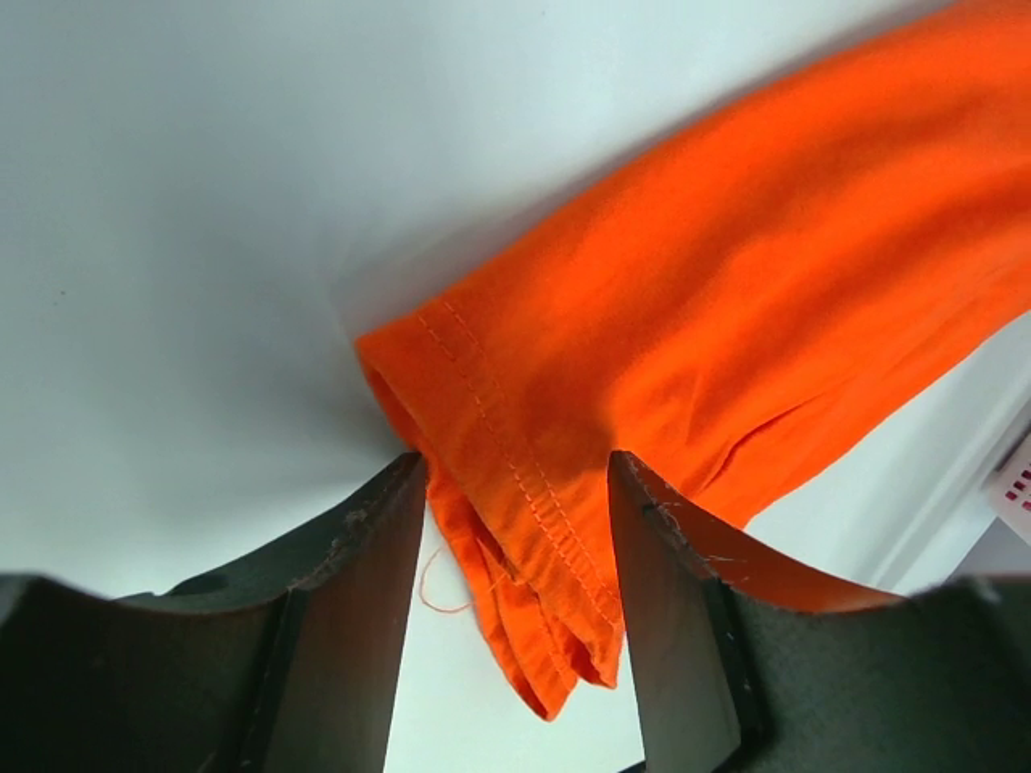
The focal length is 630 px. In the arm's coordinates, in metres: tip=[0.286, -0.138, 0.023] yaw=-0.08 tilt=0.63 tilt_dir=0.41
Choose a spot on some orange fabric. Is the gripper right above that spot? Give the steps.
Orange fabric: at (743, 298)
Where the gripper would land: (501, 454)
Offset right in the image ≈ 0.083 m
Offset up in the image ≈ 0.019 m
Image right, in the arm's axes = (cos(yaw), sin(yaw)) = (cos(-0.08), sin(-0.08)) = (0.997, -0.080)
Image up, in the arm's axes = (-sin(yaw), cos(yaw)) = (0.080, 0.997)
Move = offset right × image right + offset up × image up = 0.083 × (0.997, -0.080) + 0.019 × (0.080, 0.997) = (0.084, 0.012) m
Goal = tip + move = (0.286, -0.138) + (0.084, 0.012) = (0.370, -0.126) m
Distance to move = √(0.084² + 0.012²) = 0.085 m
Lined up (within 0.02 m)? 0.085 ≥ 0.02, so no
